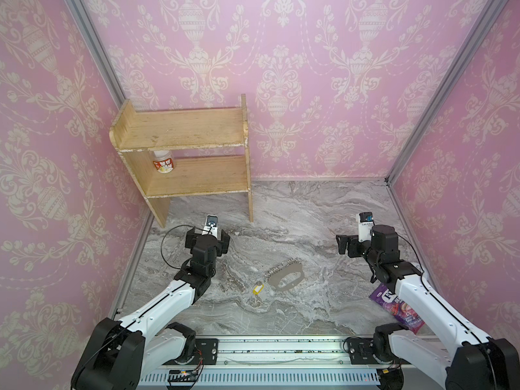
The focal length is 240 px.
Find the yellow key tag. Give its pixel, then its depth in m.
(257, 290), 0.873 m
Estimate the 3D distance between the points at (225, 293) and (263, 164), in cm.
63.4
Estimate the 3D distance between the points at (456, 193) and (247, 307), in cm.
84.0
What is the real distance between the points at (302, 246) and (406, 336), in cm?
45.7
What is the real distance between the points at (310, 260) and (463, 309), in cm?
52.4
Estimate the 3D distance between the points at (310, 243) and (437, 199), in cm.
52.4
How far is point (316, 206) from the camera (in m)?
1.129
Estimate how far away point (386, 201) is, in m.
1.149
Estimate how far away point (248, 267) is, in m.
0.934
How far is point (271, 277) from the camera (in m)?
0.904
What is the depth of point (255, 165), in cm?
121.1
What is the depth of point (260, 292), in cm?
87.1
